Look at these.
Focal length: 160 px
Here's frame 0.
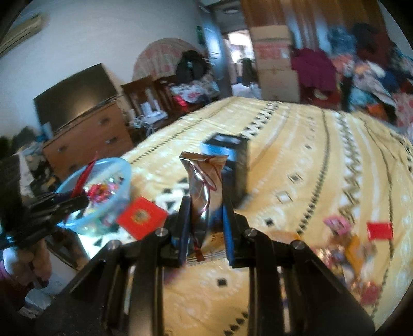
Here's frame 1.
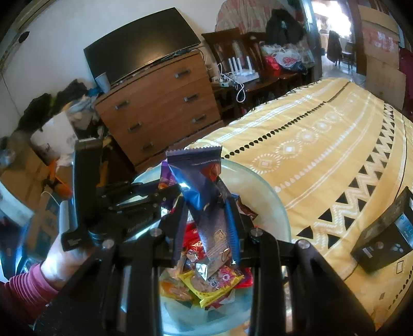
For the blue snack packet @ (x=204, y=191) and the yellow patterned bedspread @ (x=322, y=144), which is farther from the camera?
The yellow patterned bedspread.
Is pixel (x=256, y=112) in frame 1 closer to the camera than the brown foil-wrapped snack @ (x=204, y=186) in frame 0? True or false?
False.
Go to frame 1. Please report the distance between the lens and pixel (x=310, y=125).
18.9 inches.
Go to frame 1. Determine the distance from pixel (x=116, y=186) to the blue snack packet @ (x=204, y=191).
6.8 inches.
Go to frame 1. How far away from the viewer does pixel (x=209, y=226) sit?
4.6 inches.
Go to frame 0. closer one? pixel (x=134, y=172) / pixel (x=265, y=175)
Pixel (x=265, y=175).
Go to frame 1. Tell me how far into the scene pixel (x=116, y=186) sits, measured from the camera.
8.5 inches.
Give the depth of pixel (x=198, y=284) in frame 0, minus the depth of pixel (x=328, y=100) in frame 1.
-11.1 inches.
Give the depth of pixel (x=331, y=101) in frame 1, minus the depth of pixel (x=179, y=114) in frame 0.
-45.3 inches.
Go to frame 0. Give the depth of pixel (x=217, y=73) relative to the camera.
83.1 inches.
